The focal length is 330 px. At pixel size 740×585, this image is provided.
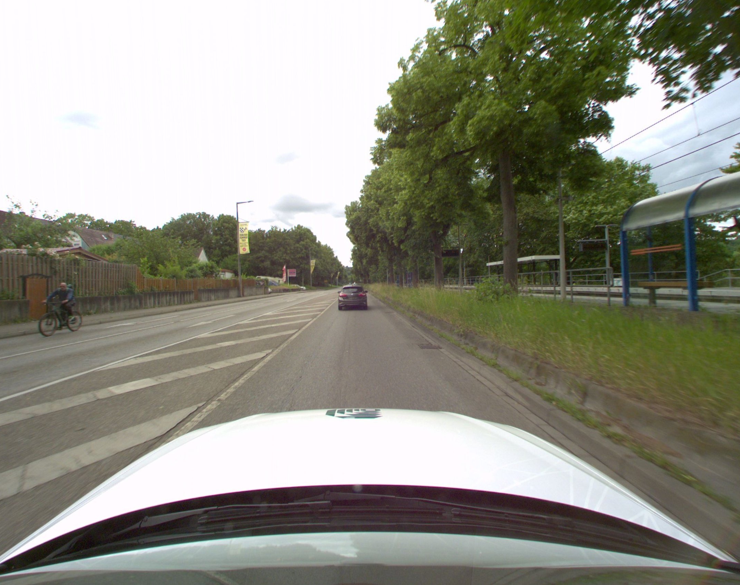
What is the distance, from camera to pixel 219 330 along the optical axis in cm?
1112

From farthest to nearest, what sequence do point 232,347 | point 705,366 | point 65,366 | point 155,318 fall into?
point 155,318 → point 232,347 → point 65,366 → point 705,366

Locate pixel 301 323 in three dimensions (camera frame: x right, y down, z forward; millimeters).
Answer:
(-2731, 1211, 13011)

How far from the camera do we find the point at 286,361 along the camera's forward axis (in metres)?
6.59

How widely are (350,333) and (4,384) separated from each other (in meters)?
7.44

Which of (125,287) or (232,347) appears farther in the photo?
(125,287)

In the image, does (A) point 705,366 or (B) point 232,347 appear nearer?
(A) point 705,366

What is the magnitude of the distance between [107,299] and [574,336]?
21.5 meters

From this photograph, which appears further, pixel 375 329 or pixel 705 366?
pixel 375 329

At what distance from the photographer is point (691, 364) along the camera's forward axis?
11.3ft

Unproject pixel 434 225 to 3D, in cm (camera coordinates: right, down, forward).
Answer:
(319, -340, 1714)

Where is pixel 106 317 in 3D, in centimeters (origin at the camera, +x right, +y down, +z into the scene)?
(-1254, 117, 1504)

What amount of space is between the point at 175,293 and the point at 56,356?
1923 centimetres

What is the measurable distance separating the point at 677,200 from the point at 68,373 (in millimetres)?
11690

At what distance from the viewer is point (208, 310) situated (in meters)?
20.3

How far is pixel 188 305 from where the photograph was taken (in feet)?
81.3

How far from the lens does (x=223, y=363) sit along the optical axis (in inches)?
247

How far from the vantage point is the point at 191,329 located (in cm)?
1155

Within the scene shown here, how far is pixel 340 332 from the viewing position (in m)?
10.7

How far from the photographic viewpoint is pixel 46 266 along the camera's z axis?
1412 centimetres

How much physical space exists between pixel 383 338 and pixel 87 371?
669cm

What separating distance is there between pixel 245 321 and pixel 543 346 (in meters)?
12.0

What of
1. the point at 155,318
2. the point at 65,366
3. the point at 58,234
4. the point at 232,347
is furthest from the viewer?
the point at 58,234
